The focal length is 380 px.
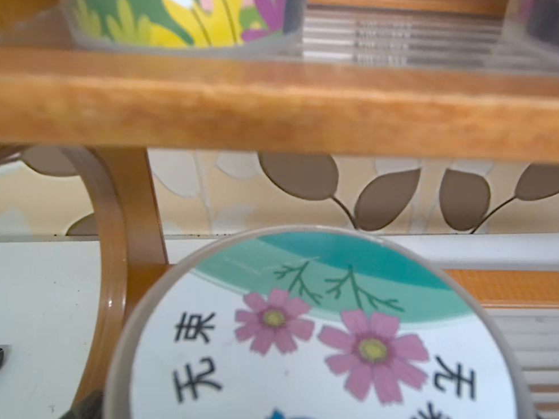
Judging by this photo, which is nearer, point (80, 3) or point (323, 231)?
point (80, 3)

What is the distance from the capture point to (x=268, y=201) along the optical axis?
0.476m

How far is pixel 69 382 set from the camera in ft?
1.091

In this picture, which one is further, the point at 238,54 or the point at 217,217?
the point at 217,217

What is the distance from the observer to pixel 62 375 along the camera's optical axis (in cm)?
33.8

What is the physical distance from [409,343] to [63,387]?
347 mm

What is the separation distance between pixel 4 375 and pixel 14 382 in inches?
0.54

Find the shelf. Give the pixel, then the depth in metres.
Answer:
(290,105), 0.049 metres

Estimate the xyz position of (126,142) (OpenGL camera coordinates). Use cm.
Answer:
(-2.0, 0.9, -5.2)

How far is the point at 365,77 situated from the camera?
53 millimetres

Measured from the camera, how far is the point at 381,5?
0.393ft

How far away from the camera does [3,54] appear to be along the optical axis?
0.177 ft

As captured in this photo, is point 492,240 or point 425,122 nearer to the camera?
point 425,122

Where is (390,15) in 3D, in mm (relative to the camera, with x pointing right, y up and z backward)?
(34, 55, -112)

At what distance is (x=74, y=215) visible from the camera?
0.478 metres

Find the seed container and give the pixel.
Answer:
[319, 388]

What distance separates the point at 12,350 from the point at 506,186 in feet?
1.840

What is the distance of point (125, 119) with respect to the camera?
51 millimetres

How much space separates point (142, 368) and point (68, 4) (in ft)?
0.212
